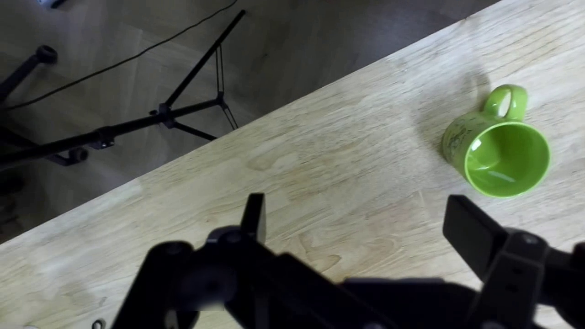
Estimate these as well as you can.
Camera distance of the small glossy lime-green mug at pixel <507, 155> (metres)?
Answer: Roughly 0.43 metres.
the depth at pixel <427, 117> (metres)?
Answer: Its depth is about 0.45 metres.
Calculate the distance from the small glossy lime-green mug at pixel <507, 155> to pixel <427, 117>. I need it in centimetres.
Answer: Around 11 centimetres, point to point.
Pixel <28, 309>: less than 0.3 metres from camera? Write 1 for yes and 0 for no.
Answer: 0
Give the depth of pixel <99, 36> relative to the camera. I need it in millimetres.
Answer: Roughly 1235 millimetres from the viewpoint.
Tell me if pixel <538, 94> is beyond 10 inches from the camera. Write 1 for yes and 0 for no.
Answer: 1
